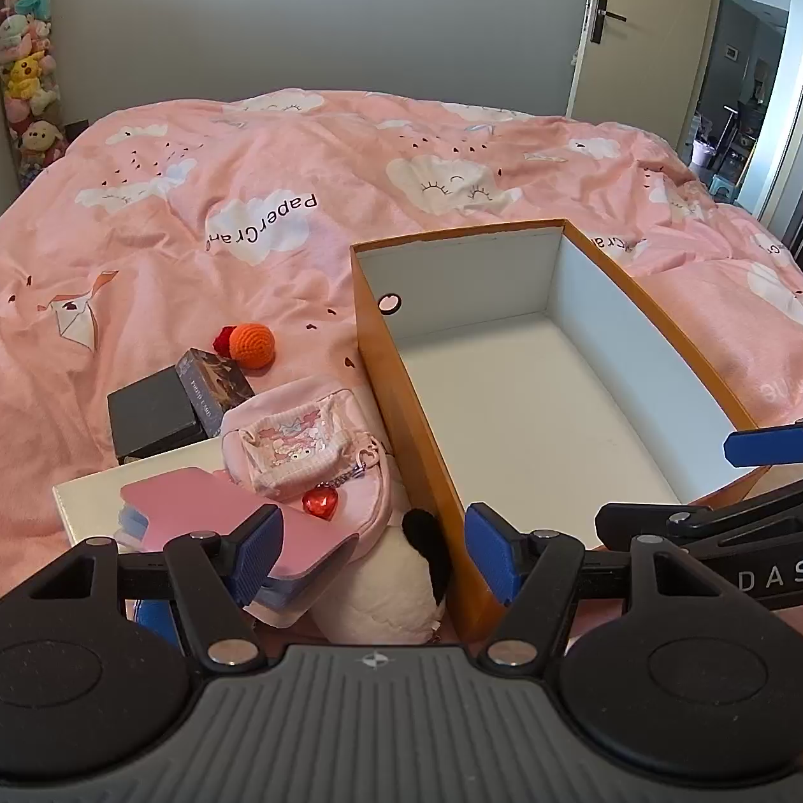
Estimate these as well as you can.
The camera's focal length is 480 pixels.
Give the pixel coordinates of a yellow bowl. no yellow bowl visible
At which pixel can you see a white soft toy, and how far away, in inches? (x=392, y=593), 9 inches
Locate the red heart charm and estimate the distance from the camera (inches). (x=320, y=504), 9 inches
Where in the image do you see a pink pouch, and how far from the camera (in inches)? (x=309, y=440), 10 inches
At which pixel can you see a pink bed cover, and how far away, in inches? (x=54, y=281), 18 inches
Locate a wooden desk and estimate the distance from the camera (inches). wooden desk not found
